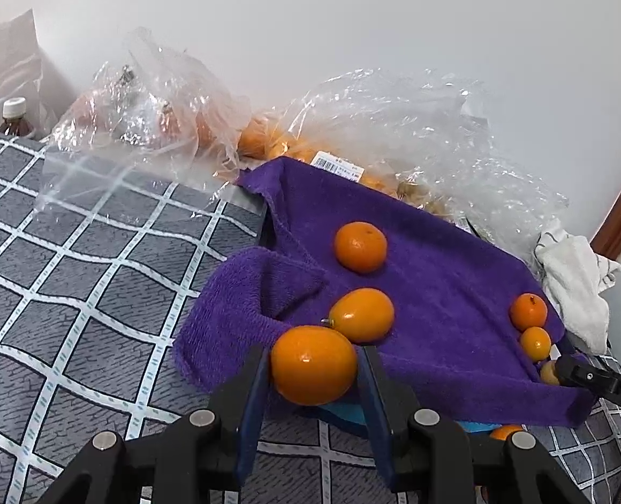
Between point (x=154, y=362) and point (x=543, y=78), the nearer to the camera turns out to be point (x=154, y=362).
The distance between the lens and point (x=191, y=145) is 27 centimeters.
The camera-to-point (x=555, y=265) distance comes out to 39 centimeters.
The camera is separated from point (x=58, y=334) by 12 centimeters.
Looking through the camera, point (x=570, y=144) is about 44 centimeters away.
